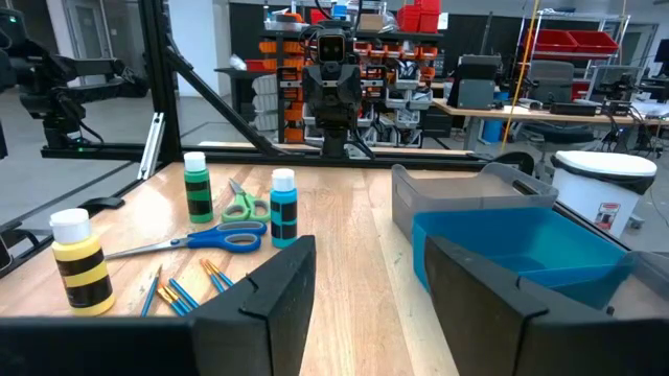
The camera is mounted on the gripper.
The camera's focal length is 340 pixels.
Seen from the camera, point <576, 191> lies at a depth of 178 cm.
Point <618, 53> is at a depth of 412 cm.
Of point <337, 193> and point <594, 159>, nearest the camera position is point <337, 193>.
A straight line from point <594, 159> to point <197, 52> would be 477 cm long.
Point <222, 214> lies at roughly 50 cm from the camera.
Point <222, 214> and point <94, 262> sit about 21 cm from each other.
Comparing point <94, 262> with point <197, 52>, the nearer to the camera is point <94, 262>.
